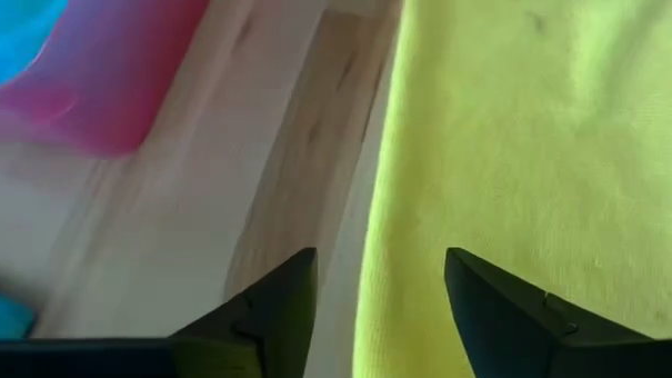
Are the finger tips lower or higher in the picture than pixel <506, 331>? Higher.
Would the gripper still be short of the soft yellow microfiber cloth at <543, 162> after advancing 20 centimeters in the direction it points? No.
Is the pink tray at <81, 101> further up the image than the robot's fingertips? Yes.
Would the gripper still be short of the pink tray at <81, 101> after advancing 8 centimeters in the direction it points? No.
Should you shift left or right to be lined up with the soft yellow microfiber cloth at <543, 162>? Right.
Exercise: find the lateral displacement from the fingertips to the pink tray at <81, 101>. Left by 123 millimeters.
